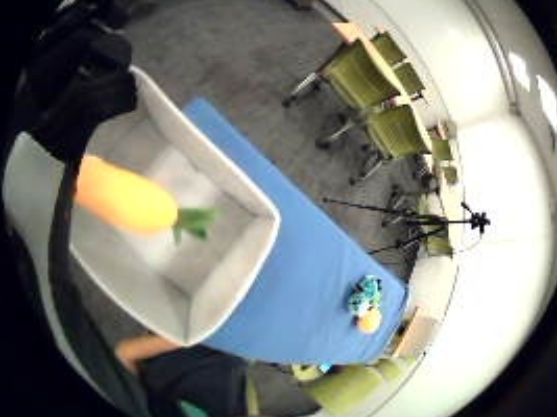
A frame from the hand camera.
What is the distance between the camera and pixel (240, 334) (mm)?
306 millimeters
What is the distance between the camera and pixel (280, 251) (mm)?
355 millimeters
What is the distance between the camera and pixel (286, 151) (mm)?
1231 millimeters
